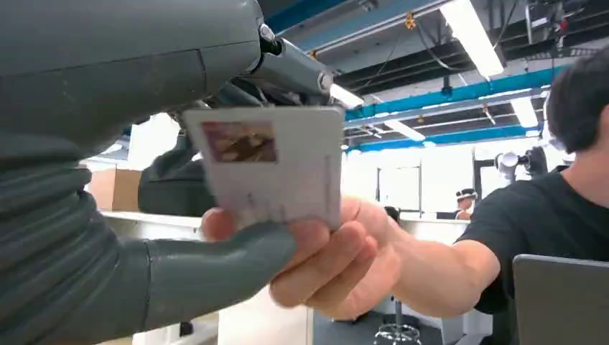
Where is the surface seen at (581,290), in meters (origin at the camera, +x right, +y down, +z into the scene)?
(0.149, 0.064, 0.168)

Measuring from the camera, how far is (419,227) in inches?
106.29

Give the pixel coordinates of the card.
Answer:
(268, 165)

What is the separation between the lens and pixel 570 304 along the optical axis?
0.557ft

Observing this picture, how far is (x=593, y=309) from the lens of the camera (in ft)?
0.537

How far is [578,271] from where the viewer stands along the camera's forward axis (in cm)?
16.9

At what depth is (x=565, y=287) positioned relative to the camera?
17.2 centimetres

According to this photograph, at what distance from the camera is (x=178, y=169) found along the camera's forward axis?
58.2 centimetres

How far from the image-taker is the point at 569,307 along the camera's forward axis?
170 millimetres

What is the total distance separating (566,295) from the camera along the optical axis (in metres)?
0.171

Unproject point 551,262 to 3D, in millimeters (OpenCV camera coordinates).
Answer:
(142, 52, 179)
